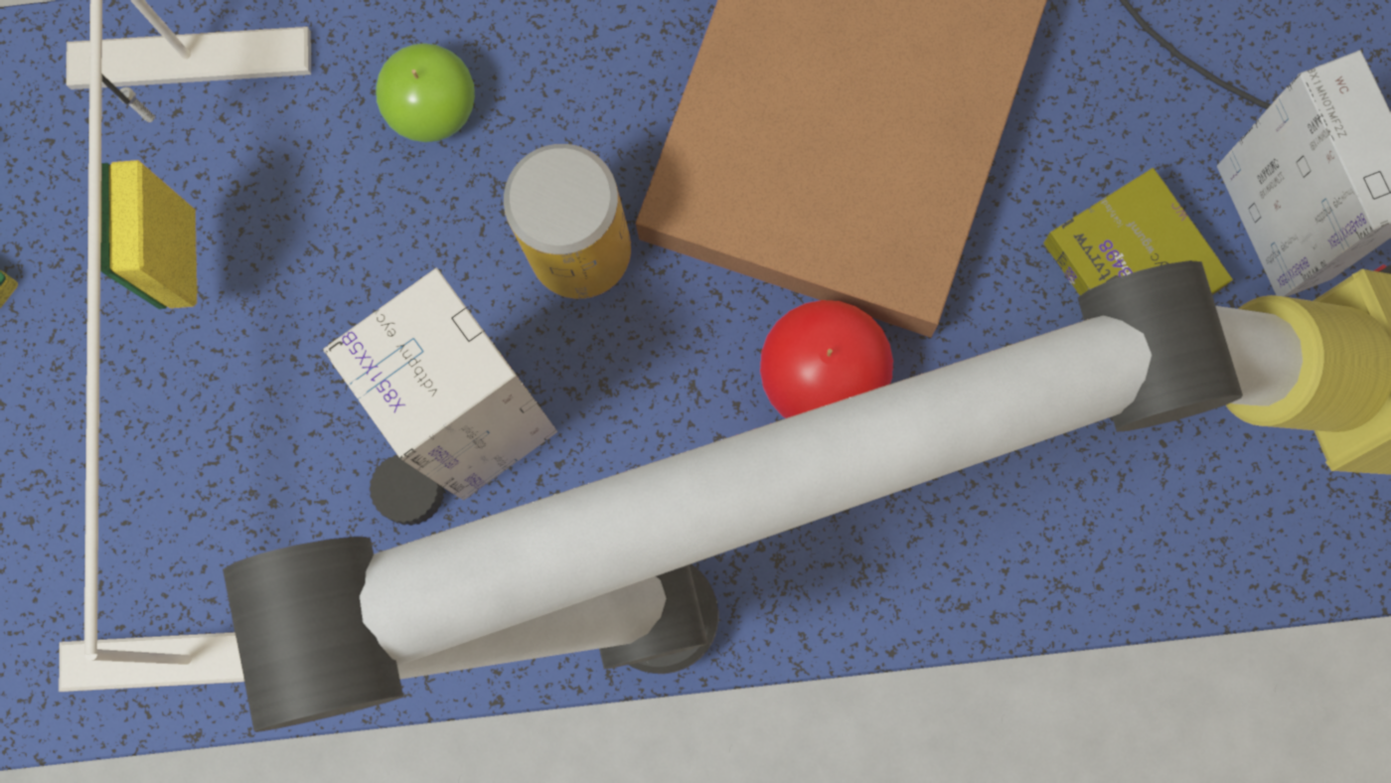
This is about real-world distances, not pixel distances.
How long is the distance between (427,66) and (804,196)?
0.817 ft

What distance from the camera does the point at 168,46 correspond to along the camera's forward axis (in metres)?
1.118

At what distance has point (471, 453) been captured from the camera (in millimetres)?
972

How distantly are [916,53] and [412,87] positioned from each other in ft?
1.039

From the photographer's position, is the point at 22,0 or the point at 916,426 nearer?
the point at 916,426

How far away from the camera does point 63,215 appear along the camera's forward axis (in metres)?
1.113

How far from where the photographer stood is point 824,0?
1.080 metres

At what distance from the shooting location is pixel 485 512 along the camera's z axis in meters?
1.070

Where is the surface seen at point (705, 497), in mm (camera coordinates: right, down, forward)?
(4, 40, 642)

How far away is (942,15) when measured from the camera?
1076mm

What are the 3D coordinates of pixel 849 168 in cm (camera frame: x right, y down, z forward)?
(9.6, -13.9, 106.0)

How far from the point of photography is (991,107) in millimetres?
1064

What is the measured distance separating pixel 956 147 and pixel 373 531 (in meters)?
0.437

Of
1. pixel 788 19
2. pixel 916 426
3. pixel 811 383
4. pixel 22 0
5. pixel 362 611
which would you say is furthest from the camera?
pixel 22 0

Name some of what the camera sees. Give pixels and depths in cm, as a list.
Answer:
- can (568, 220): 97.5 cm
- bolt (137, 104): 101.4 cm

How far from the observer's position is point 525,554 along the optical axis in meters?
0.621

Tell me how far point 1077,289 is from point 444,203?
0.411 metres

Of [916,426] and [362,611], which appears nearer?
[362,611]
